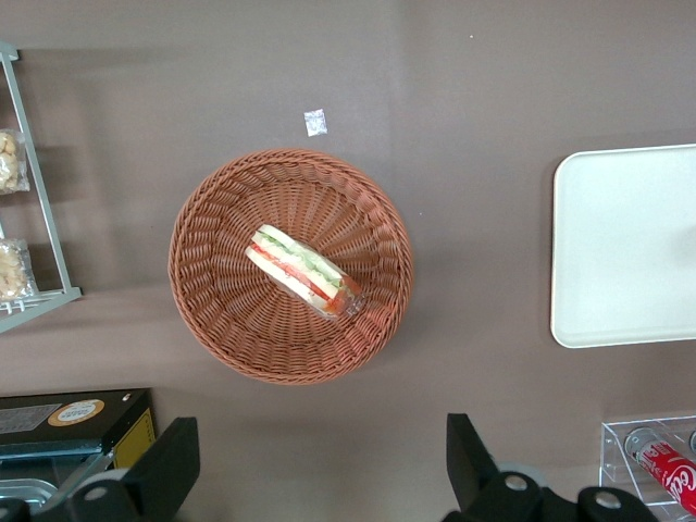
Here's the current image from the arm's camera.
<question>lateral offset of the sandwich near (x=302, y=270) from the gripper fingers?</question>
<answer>Close to 3.9 cm to the left.</answer>
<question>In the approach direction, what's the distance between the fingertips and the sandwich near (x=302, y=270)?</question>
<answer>It's 30.4 cm.</answer>
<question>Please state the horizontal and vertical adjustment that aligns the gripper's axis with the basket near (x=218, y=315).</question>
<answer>It's 16.0 cm to the left and 7.5 cm down.</answer>
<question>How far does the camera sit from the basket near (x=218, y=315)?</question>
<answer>55.1 cm.</answer>
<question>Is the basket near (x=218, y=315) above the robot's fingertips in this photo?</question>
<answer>Yes.</answer>
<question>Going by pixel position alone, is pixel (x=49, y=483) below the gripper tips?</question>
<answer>Yes.</answer>
